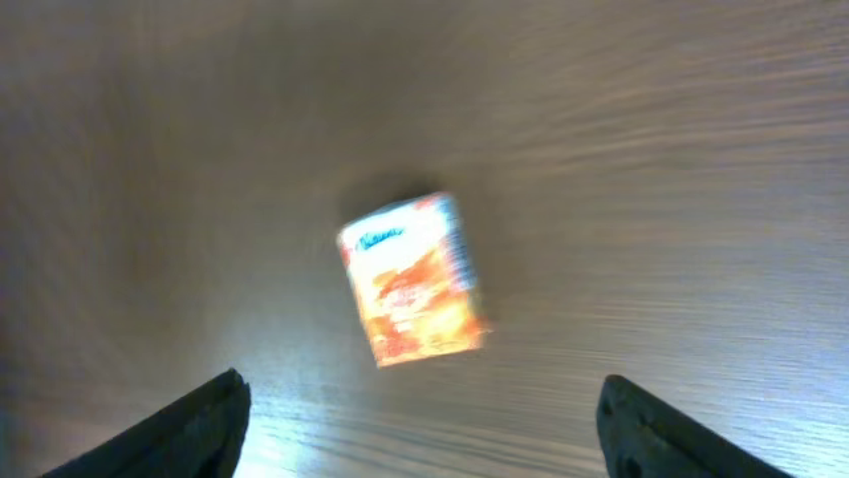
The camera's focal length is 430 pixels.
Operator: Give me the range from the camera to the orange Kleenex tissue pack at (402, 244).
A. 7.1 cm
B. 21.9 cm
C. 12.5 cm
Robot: B. 21.9 cm
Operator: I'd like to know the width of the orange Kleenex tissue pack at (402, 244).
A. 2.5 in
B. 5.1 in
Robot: A. 2.5 in
